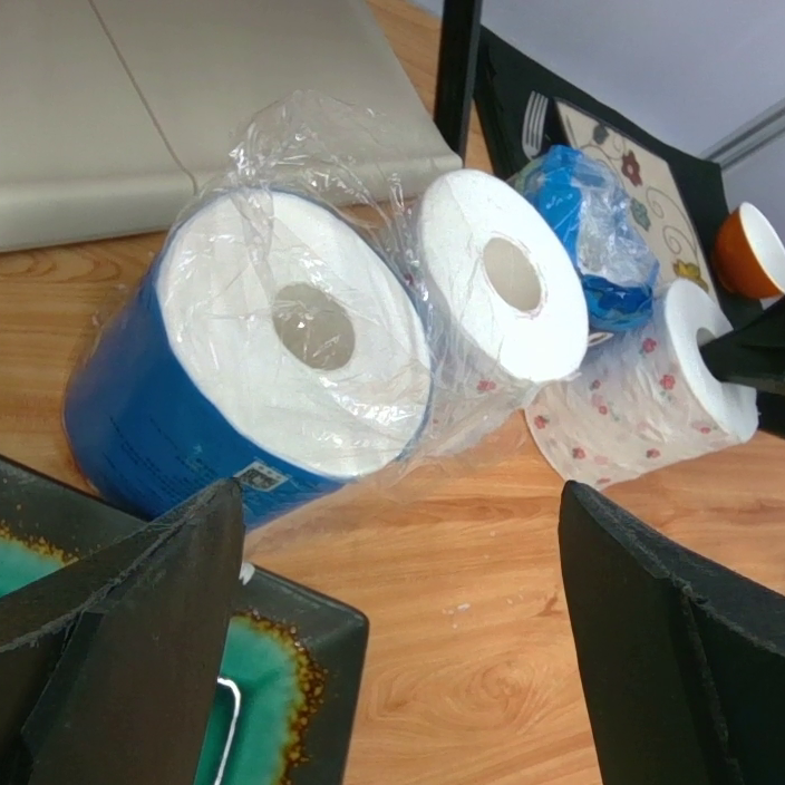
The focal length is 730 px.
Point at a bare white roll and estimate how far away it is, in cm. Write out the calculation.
Pixel: (495, 271)
Opposite edges: (497, 180), (505, 419)
Apparent span = √((505 - 497)² + (419 - 180)²) = 239 px
Physical span ≈ 11.6 cm
Depth = focal length · physical span / apparent span = 730 · 11.6 / 239 = 35.4 cm
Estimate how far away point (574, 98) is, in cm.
72.3
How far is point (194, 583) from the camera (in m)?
0.111
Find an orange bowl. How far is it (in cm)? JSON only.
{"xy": [753, 265], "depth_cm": 78.7}
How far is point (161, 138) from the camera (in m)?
0.340
